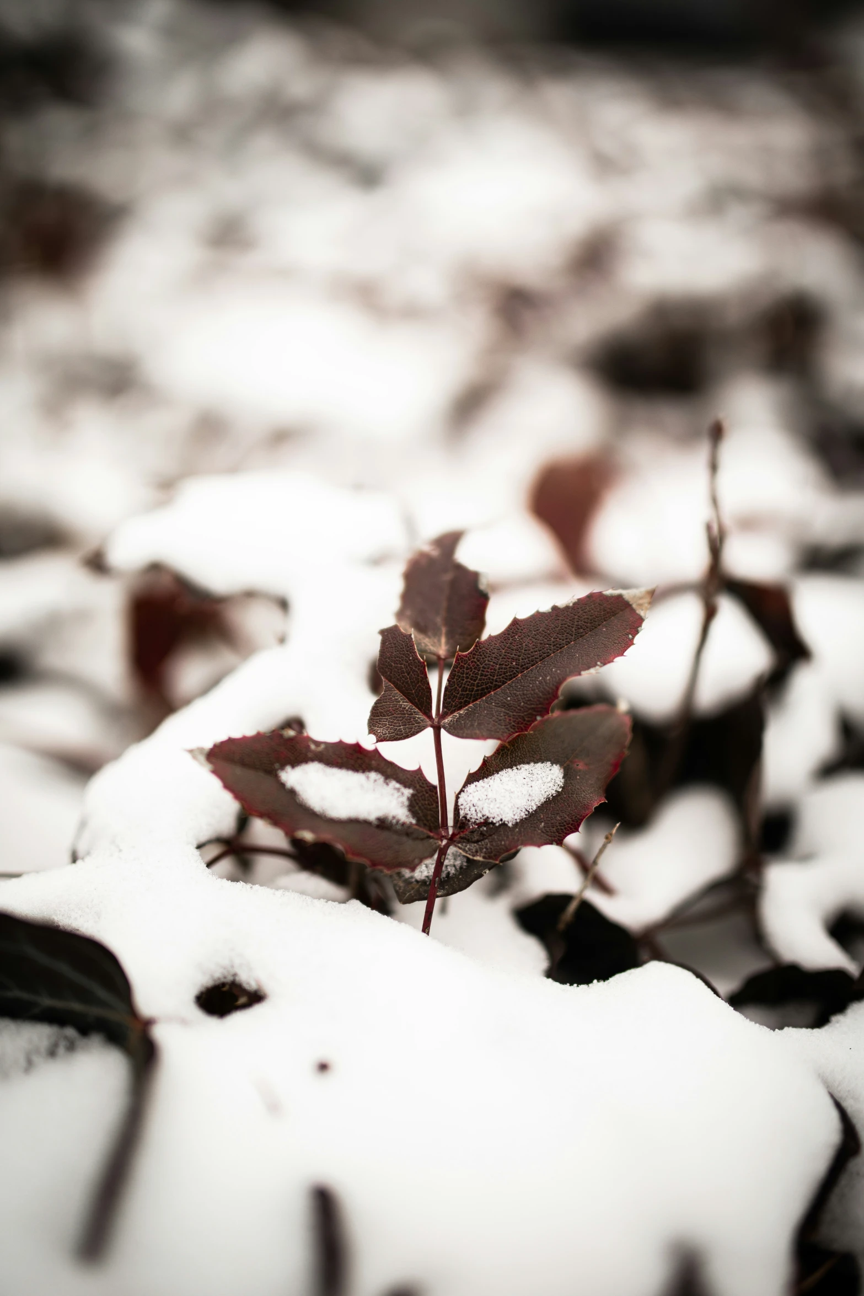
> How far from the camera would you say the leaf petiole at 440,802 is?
It's roughly 0.162 m from the lens.
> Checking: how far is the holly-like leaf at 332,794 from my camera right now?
Roughly 0.155 m.
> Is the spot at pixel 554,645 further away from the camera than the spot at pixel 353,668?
no
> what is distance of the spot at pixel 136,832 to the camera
Roughly 0.177 m.
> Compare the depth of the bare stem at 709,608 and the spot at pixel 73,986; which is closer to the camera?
Pretty sure it's the spot at pixel 73,986.
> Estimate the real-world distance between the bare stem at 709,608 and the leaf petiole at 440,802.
Around 0.078 m, point to point.
